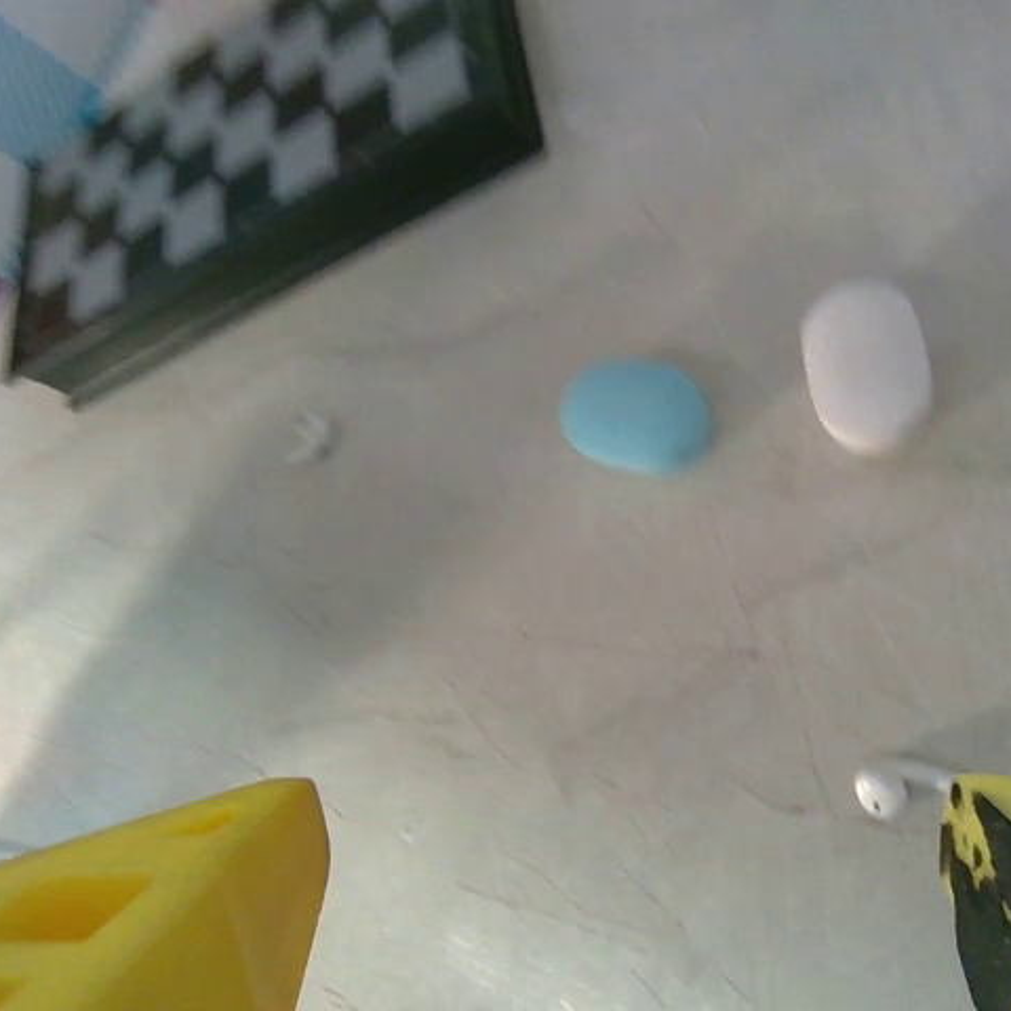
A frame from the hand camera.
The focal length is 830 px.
Operator: Please work out how wide the closed pale blue case at x=639, y=413 is. In centimeters, please. Roughly is fine.
Robot: 6 centimeters
Operator: Measure how far the white earbud at x=891, y=786 and the closed white case at x=864, y=365 are from each other. In centimeters, please. Roughly is fine.
Robot: 14 centimeters
Operator: Find the true width of the closed white case at x=864, y=365. In centimeters, please. Roughly is fine.
Robot: 4 centimeters
Operator: Okay, and how long is the closed white case at x=864, y=365 in centimeters? Roughly is fine.
Robot: 6 centimeters
Operator: Tell me how far into the scene the white earbud sits, measured from the camera. In centimeters, please. Roughly is fine.
Robot: 26 centimeters
Operator: Which one is more distant from the lens: the closed white case at x=864, y=365 or the folded chessboard?
Robot: the folded chessboard
